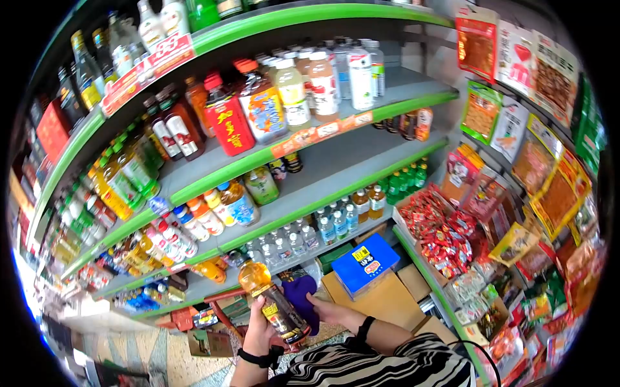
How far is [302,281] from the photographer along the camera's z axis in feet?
1.557

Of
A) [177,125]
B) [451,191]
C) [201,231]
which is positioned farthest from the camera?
[451,191]

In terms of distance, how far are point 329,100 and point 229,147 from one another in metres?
0.285

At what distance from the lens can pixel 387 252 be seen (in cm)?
85.6

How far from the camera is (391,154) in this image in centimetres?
80.7

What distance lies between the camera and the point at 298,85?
41.8cm

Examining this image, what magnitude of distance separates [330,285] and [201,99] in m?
1.110

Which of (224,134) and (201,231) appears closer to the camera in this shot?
(224,134)

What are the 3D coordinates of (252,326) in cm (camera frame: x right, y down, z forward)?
(-12.2, 28.6, 34.5)

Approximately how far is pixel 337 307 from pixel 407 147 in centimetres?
73.2

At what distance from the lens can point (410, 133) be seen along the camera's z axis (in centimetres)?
80.4

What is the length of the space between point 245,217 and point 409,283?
3.203 ft

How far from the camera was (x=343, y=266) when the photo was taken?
88.4cm

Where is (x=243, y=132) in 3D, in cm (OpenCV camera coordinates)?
(-16.3, -15.1, 46.1)

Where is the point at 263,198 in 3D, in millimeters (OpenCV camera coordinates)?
(-164, 17, 707)

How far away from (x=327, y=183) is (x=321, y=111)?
0.335 m

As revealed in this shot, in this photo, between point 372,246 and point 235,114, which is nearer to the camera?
point 235,114

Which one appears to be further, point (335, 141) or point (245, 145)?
point (335, 141)

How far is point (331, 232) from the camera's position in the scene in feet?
3.002

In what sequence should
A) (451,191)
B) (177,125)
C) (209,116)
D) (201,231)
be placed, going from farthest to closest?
1. (451,191)
2. (201,231)
3. (177,125)
4. (209,116)

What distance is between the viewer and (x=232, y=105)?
1.318ft

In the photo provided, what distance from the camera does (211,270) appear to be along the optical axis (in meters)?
0.818

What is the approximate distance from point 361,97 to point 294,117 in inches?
8.26
